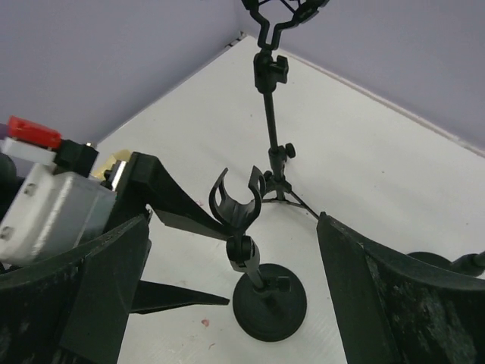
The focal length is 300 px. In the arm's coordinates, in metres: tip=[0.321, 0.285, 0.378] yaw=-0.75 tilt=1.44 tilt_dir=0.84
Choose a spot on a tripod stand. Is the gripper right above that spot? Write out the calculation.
Tripod stand: pixel (270, 114)
Spot straight below the gripper: (275, 321)
Error right in the image ≈ 0.021 m
Error up in the image ≈ 0.187 m
Image right, in the arm's axes = (cos(yaw), sin(yaw)) = (cos(-0.75), sin(-0.75)) = (0.732, -0.682)
Image up, in the arm's axes = (-sin(yaw), cos(yaw)) = (0.682, 0.732)
Move = error right × image right + error up × image up = 0.021 × (0.732, -0.682) + 0.187 × (0.682, 0.732) = (0.143, 0.123) m
Goal = tip + move = (0.321, 0.285) + (0.143, 0.123) = (0.464, 0.408) m
Length of the move = √(0.143² + 0.123²) = 0.189 m
Lined up (within 0.02 m)? 0.189 ≥ 0.02, so no
